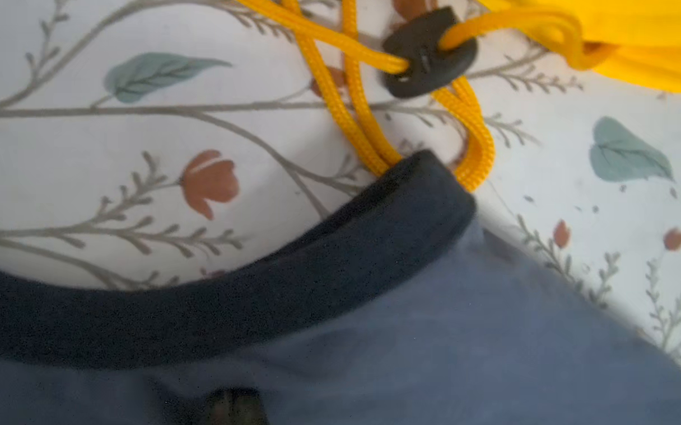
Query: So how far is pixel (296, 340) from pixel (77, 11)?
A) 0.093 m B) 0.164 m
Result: A) 0.093 m
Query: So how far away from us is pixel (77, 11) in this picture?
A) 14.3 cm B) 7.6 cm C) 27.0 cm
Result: B) 7.6 cm
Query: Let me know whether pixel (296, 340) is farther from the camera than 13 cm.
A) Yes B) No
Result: B) No
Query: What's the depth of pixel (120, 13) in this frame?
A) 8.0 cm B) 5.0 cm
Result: A) 8.0 cm
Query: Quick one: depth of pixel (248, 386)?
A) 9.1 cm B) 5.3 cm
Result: A) 9.1 cm
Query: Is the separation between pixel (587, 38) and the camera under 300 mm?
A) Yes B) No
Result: A) Yes
